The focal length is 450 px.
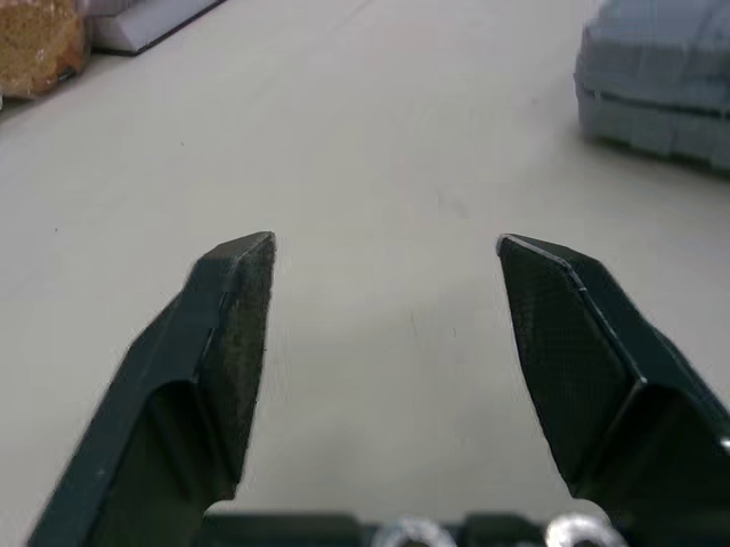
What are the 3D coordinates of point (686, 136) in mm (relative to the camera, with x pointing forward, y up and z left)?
(160, 50, -117)

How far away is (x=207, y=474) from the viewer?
0.064 m

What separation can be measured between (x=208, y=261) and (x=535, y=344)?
60mm

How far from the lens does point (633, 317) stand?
63 millimetres

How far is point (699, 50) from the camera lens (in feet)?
0.483

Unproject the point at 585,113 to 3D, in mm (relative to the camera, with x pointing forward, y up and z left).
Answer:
(185, 67, -92)

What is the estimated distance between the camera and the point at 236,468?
68 mm

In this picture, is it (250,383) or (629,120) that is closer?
(250,383)

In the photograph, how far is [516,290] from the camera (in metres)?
0.091

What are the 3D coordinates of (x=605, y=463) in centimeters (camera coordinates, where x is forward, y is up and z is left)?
(6.4, -2.8, -3.5)

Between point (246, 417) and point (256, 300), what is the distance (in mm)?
20

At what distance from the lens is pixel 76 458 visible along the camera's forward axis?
54mm

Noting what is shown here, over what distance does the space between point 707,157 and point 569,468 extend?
0.145 metres

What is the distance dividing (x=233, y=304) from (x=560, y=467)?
0.059 m

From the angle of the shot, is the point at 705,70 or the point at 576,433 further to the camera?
the point at 705,70

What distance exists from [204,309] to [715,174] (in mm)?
181

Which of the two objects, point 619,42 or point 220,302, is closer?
point 220,302

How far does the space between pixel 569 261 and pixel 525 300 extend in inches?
0.63

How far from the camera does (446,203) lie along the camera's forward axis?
0.193 metres

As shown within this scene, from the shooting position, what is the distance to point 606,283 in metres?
0.068

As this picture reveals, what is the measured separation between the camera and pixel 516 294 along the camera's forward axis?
91 millimetres
